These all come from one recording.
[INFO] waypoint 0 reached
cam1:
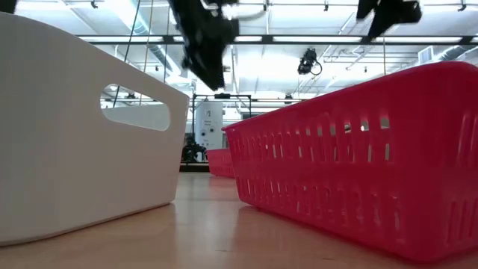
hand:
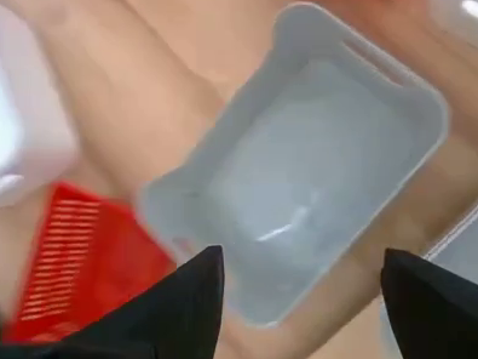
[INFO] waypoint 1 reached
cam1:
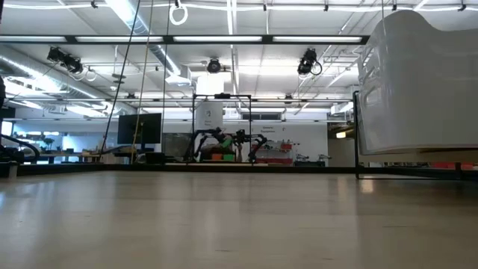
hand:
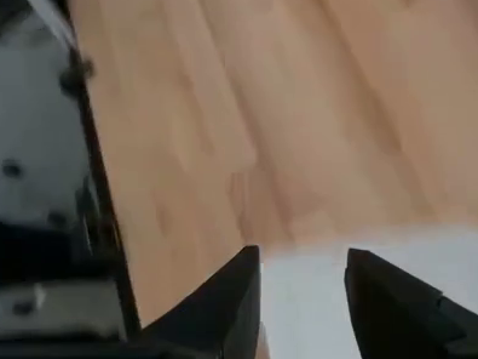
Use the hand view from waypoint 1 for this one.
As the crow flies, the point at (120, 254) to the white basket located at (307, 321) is 237 millimetres.
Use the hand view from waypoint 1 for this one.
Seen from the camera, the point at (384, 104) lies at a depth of 392 millimetres.
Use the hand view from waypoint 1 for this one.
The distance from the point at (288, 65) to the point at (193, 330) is 421 millimetres.
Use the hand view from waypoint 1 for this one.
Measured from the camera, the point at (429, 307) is 67 millimetres away.
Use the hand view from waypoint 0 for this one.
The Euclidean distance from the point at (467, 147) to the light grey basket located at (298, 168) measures 137 millimetres.
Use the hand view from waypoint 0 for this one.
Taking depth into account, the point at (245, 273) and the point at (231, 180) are 84 millimetres apart.
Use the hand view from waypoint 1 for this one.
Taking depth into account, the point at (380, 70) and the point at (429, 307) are 380 millimetres apart.
